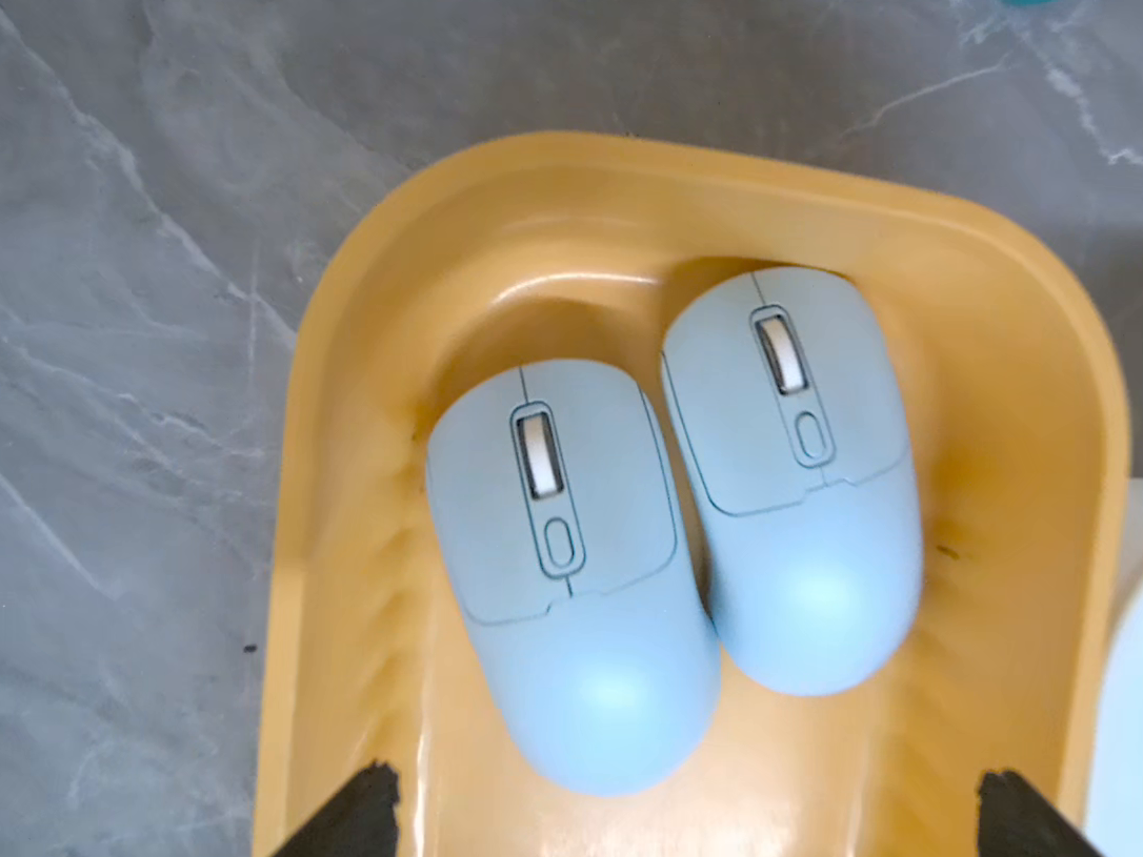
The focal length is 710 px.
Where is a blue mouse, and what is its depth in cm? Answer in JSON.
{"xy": [547, 464], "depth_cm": 16.7}
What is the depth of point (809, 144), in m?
0.197
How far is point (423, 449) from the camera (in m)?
0.179
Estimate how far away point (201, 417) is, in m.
0.181
